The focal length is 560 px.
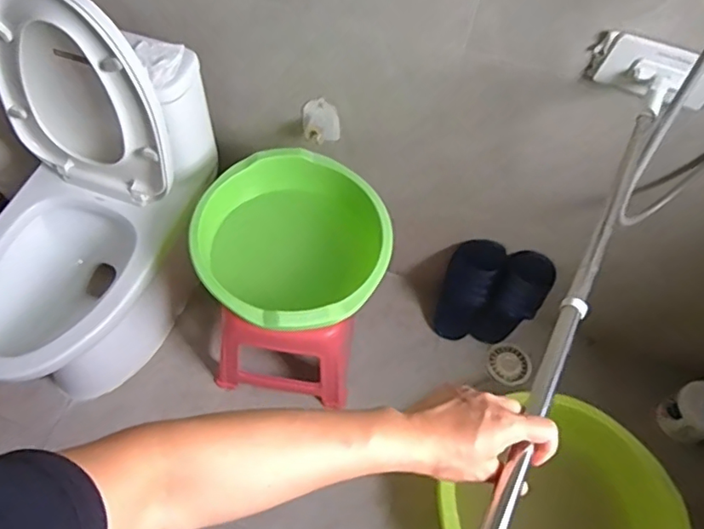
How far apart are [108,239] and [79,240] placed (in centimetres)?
6.4

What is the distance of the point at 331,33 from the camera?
0.992 m

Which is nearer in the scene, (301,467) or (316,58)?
(301,467)

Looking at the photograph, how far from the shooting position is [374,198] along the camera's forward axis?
3.779ft

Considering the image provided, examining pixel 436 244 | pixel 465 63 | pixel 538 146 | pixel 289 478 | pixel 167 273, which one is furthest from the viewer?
pixel 436 244

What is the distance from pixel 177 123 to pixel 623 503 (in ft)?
3.923

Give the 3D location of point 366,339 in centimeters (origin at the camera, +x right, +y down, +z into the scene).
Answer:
(3.5, 20.5, 157.5)

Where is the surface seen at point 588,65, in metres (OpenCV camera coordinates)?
(0.366, -0.313, 0.913)

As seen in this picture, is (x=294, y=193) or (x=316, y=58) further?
(x=294, y=193)

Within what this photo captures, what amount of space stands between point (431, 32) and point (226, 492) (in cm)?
81.7

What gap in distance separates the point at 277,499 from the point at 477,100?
0.827 metres

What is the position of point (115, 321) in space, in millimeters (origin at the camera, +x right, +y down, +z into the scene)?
(-467, 113, 1071)

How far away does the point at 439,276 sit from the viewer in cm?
146.8

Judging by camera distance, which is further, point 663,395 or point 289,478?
point 663,395

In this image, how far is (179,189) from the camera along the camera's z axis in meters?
1.199

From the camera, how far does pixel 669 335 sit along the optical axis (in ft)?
4.590

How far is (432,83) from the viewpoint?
1023mm

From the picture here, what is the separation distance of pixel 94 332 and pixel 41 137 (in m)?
0.438

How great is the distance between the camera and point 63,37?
915mm

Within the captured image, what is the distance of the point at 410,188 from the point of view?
4.153 ft

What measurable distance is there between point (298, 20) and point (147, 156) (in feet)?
1.230

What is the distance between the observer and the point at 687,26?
82.4 centimetres

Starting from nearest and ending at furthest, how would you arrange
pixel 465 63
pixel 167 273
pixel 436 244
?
pixel 465 63, pixel 167 273, pixel 436 244
